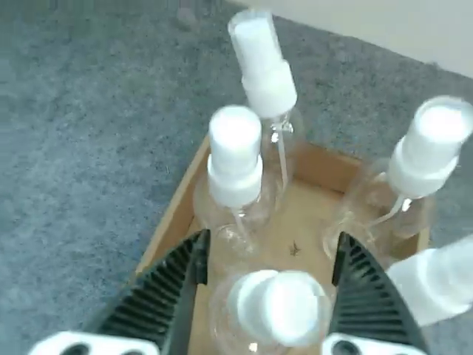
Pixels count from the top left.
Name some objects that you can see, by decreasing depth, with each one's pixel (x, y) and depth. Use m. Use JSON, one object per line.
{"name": "brown cardboard box", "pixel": [322, 176], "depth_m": 0.253}
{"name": "clear plastic spray bottle", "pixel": [267, 82], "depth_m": 0.138}
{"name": "clear plastic spray bottle", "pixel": [436, 285], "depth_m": 0.113}

